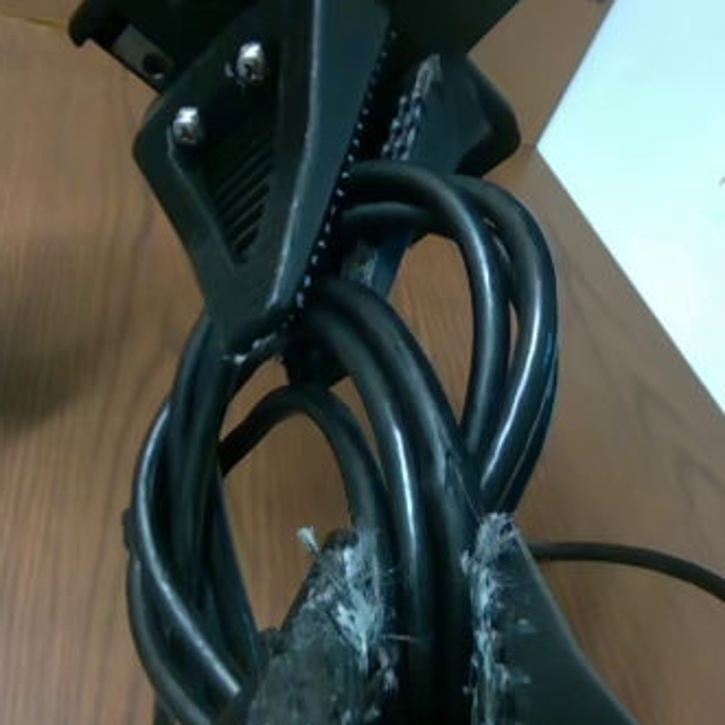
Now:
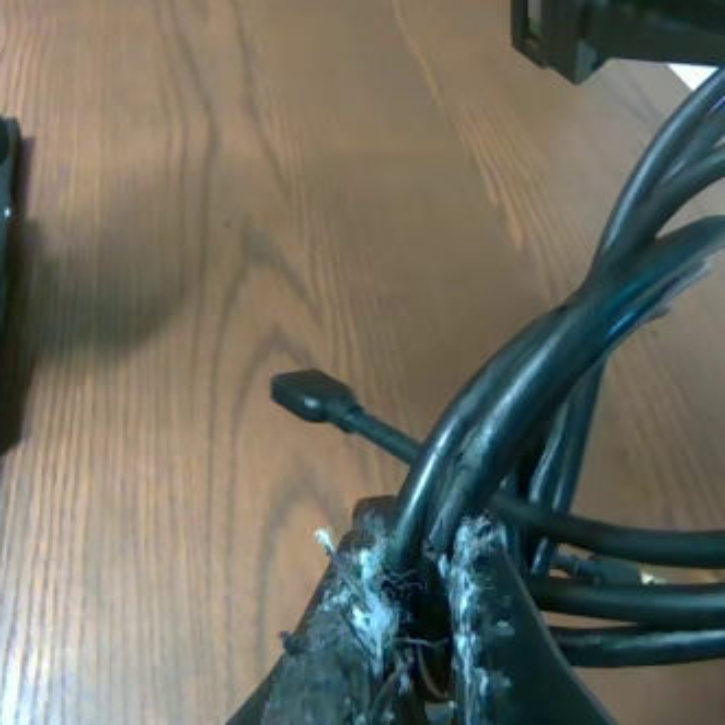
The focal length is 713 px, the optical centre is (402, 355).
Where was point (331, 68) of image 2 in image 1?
hidden
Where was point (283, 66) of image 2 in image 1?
hidden
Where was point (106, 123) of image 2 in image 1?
[41, 189]
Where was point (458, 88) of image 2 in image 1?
hidden
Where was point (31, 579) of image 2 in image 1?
out of view
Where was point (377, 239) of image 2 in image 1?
hidden
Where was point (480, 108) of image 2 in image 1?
hidden
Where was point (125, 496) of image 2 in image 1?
[6, 576]
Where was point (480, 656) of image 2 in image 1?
on the gripper
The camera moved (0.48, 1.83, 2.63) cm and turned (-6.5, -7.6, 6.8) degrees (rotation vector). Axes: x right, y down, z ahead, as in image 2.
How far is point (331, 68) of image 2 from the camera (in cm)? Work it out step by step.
Match in image 1: hidden, so can't triangulate
Depth ≈ 74.8 cm
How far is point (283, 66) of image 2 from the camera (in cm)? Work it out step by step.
Match in image 1: hidden, so can't triangulate
Depth ≈ 73.4 cm
